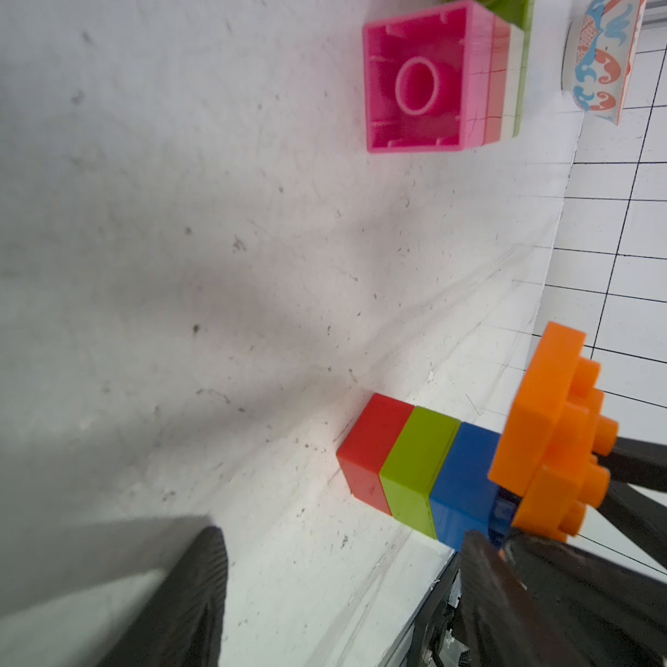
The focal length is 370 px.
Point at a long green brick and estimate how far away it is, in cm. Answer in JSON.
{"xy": [407, 473], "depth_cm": 13.2}
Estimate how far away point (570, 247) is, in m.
0.631
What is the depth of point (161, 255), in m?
0.069
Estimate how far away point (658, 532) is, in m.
0.124
